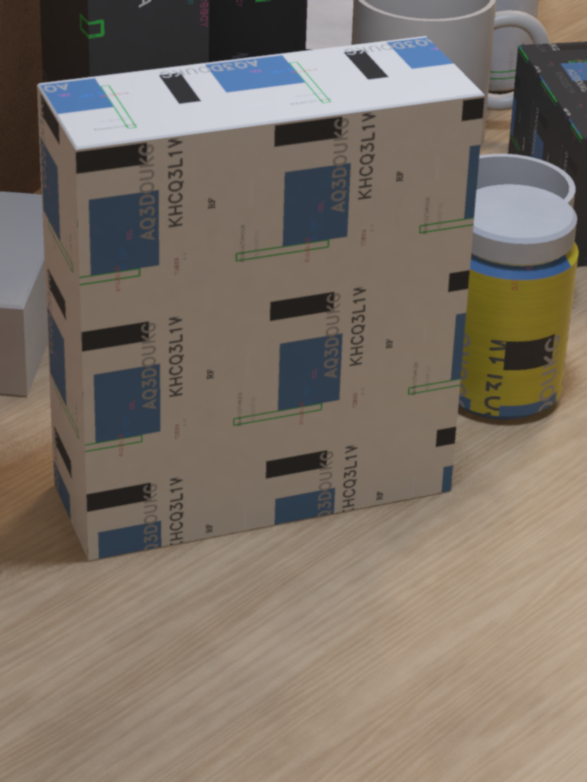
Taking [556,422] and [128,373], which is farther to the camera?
[556,422]

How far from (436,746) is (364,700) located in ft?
0.126

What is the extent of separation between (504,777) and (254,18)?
21.32 inches

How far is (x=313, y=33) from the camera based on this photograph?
4.632 feet

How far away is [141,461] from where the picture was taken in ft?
2.994

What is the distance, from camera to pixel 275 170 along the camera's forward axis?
2.813 feet

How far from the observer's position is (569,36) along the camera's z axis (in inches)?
56.28

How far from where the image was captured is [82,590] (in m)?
0.915

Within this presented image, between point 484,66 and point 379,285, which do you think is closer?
point 379,285

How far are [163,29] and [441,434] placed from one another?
25.9cm

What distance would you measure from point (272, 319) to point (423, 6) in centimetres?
45.5

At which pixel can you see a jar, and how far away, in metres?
[517, 302], 0.992 metres

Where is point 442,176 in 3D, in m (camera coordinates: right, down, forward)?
(0.063, -0.091, 0.887)

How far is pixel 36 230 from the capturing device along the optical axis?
1.075 meters

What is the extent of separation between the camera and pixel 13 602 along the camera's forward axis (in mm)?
907

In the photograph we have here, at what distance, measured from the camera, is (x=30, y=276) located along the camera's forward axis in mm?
1036

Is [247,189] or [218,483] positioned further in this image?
[218,483]

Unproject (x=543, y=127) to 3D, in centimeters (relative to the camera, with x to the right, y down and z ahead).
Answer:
(14.1, -14.8, 118.4)
